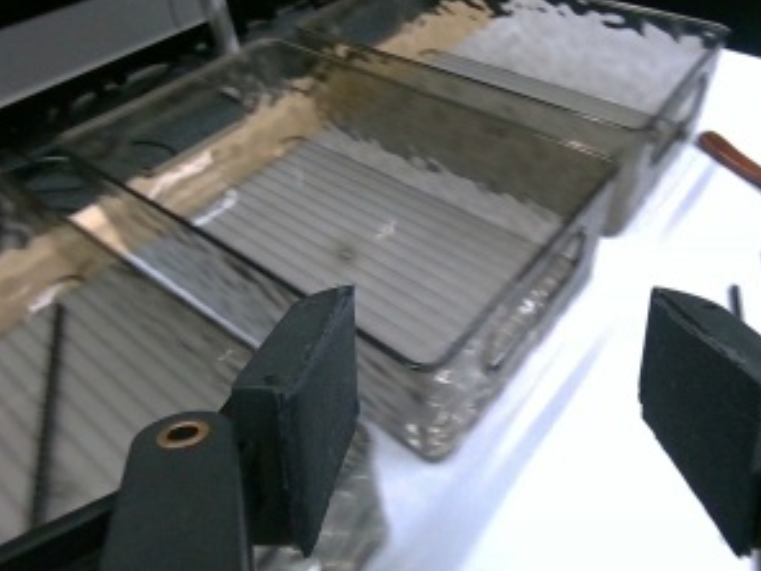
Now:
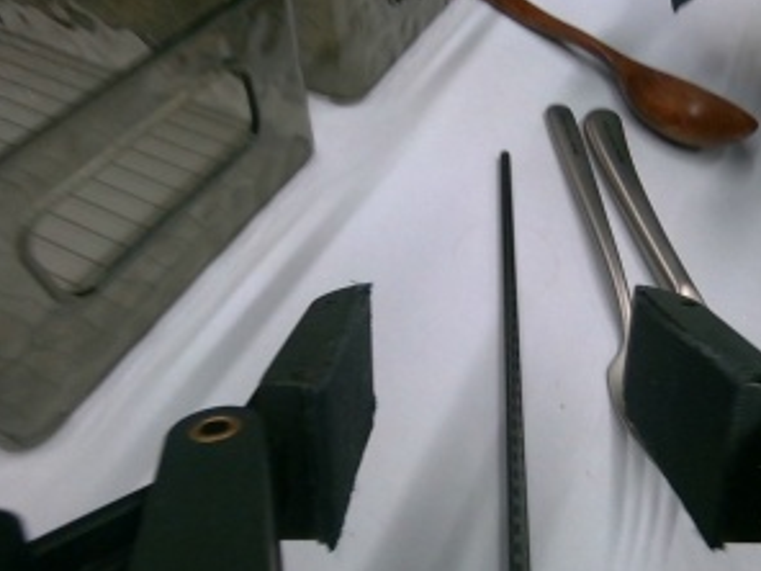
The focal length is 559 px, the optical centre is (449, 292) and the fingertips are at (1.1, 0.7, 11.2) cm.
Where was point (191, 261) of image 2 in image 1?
[527, 350]
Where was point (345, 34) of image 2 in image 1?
[621, 192]
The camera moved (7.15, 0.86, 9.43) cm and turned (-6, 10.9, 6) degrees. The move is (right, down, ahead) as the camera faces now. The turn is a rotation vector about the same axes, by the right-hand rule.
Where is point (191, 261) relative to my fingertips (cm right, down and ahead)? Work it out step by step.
In image 1: (527, 350)
Lens distortion: small
Without the rotation = (527, 350) rotated by (6, -10.9, -6) degrees = (423, 288)
Shift in x = 423 − 191 = 232 px
Pixels from centre = 423 − 449 = -26 px
Depth = (focal length × move right − pixels from centre × move ahead) / shift = (559 × 7.15 − (-26) × 9.43) / 232 = (3996.85 − (-245.18)) / 232 = 4242.03 / 232 = 18.3 cm
Right of the camera = (x − centre x) × depth / focal length = (191 − 449) × 18.3 / 559 = -8.4 cm
Down from the camera = (y − centre y) × depth / focal length = (261 − 292) × 18.3 / 559 = -1.0 cm
Offset = (right, down, depth) − fingertips = (-8.4, -1.0, 18.3) − (1.1, 0.7, 11.2) = (-9.5, -1.7, 7.1) cm
Is that point where the fingertips would close? no
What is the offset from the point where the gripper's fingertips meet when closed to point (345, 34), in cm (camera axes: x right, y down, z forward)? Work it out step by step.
In image 1: (621, 192)
Lens distortion: small
Without the rotation = (621, 192) rotated by (6, -10.9, -6) degrees = (499, 123)
Shift in x = 499 − 345 = 154 px
Pixels from centre = 499 − 449 = 50 px
Depth = (focal length × move right − pixels from centre × move ahead) / shift = (559 × 7.15 − 50 × 9.43) / 154 = (3996.85 − 471.5) / 154 = 3525.35 / 154 = 22.9 cm
Right of the camera = (x − centre x) × depth / focal length = (345 − 449) × 22.9 / 559 = -4.3 cm
Down from the camera = (y − centre y) × depth / focal length = (34 − 292) × 22.9 / 559 = -10.6 cm
Offset = (right, down, depth) − fingertips = (-4.3, -10.6, 22.9) − (1.1, 0.7, 11.2) = (-5.4, -11.3, 11.7) cm
Is that point where the fingertips would close? no
